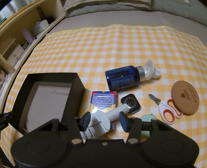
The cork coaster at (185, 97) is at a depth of 17.8 cm.
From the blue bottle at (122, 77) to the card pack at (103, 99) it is 6.6 cm.
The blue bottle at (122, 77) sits 20.9 cm from the camera.
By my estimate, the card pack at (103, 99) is 21.9 cm from the camera.
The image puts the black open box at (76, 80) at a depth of 21.0 cm.
